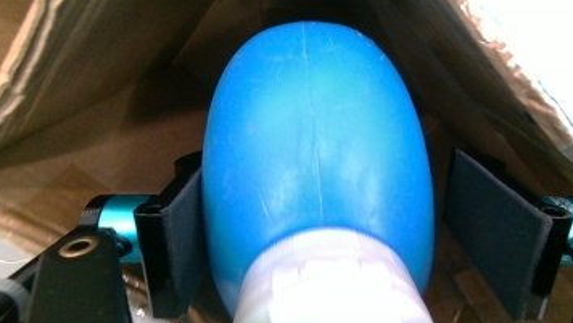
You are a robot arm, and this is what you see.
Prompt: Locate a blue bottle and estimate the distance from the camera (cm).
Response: (x=317, y=140), 7.5 cm

